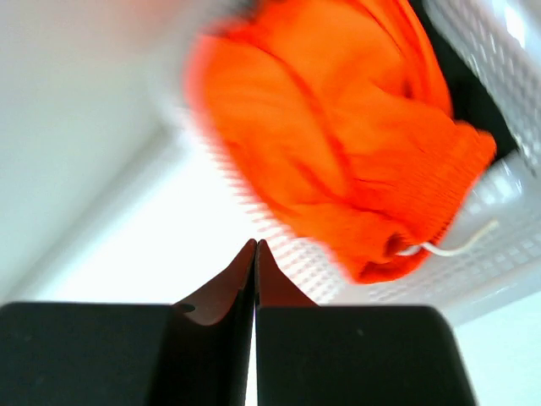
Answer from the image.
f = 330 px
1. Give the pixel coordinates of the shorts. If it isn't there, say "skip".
[338, 144]
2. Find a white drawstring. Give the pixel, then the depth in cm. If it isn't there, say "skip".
[445, 252], 32cm
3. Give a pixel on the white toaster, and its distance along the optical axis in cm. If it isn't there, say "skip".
skip
